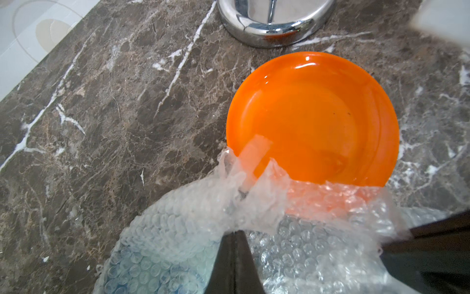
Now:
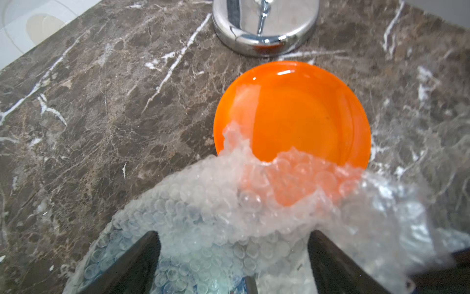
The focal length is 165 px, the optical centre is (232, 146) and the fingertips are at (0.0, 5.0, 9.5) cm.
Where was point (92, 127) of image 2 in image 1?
[108, 135]
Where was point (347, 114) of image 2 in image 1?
[372, 110]
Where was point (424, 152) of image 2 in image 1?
[463, 148]
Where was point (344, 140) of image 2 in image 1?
[368, 139]
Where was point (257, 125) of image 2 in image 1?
[271, 126]
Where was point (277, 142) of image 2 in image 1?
[293, 144]
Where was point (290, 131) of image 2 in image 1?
[307, 131]
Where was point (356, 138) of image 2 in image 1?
[382, 137]
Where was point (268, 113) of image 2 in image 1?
[283, 113]
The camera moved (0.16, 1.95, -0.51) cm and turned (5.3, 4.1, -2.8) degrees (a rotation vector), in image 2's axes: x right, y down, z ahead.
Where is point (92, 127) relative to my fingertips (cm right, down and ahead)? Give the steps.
Same point in image 1: (108, 135)
Lens distortion: small
Without the rotation = (108, 135) rotated by (-5.3, -4.1, 2.8) degrees = (89, 143)
Parallax in y = 143 - 127 = 16 px
Pixels from centre = 143 - 146 = -3 px
Depth = (focal length · move down - pixels from centre · move ahead) / parallax = (165 · 1.95 - (-3) · (-0.51)) / 16 = (321.75 - 1.53) / 16 = 320.22 / 16 = 20.0 cm
Right of the camera ≈ -17.1 cm
Down from the camera ≈ -2.2 cm
From the fingertips = (right, down, depth) - fingertips = (-17.1, -2.2, 20.0) - (0.0, 5.0, 9.5) = (-17.1, -7.2, 10.5) cm
Between the fingers? no
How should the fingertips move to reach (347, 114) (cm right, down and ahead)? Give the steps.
Same point in image 1: (372, 110)
Lens distortion: small
Without the rotation = (372, 110) rotated by (-5.3, -4.1, 2.8) degrees = (352, 133)
Parallax in y = 133 - 114 = 19 px
Pixels from centre = 133 - 146 = -13 px
Depth = (focal length · move down - pixels from centre · move ahead) / parallax = (165 · 1.95 - (-13) · (-0.51)) / 19 = (321.75 - 6.63) / 19 = 315.12 / 19 = 16.6 cm
Right of the camera = (x - centre x) · depth / focal length = (347 - 232) · 16.6 / 165 = 11.6 cm
Down from the camera = (y - centre y) · depth / focal length = (114 - 146) · 16.6 / 165 = -3.2 cm
From the fingertips = (right, down, depth) - fingertips = (11.6, -3.2, 16.6) - (0.0, 5.0, 9.5) = (11.6, -8.2, 7.1) cm
Between the fingers? no
